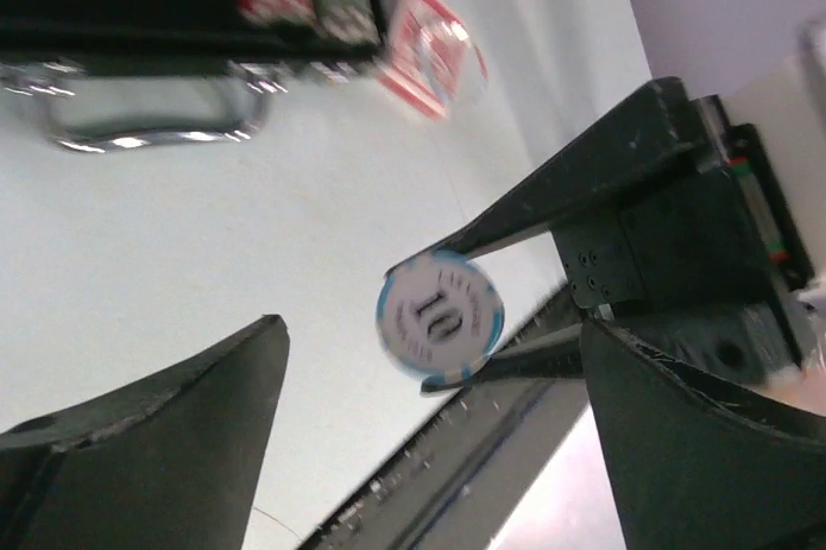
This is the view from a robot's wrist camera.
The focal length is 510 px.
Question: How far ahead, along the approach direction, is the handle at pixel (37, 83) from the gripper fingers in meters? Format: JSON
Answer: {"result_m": 0.117}

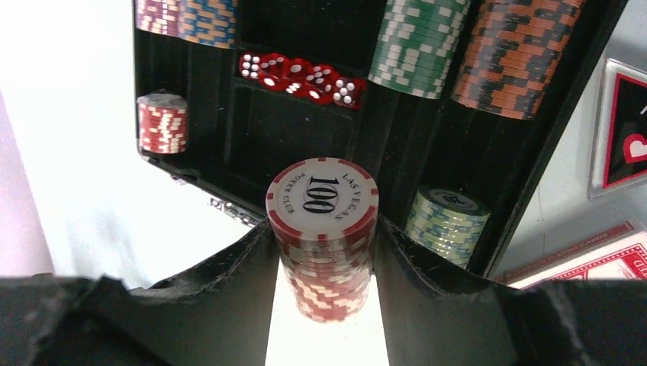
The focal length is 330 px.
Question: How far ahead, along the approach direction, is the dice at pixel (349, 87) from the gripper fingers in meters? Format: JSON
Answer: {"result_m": 0.085}

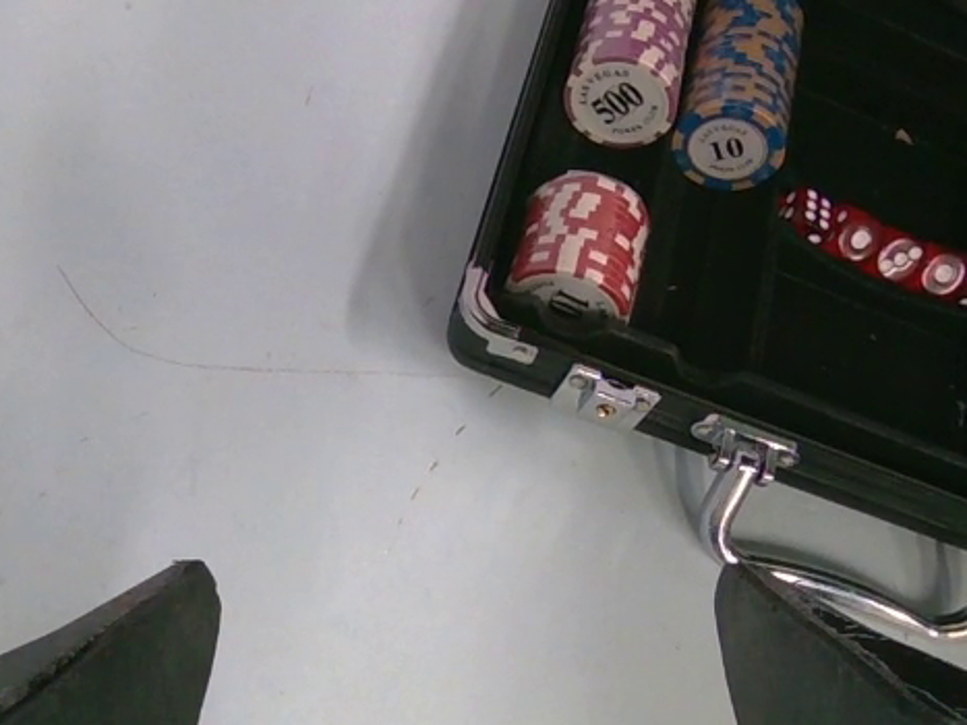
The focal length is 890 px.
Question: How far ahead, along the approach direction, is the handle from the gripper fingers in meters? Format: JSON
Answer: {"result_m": 0.096}

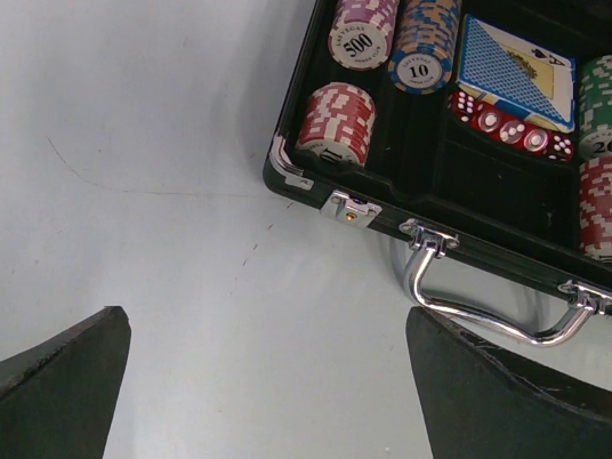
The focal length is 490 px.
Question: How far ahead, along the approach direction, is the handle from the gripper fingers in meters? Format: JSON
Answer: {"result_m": 0.095}

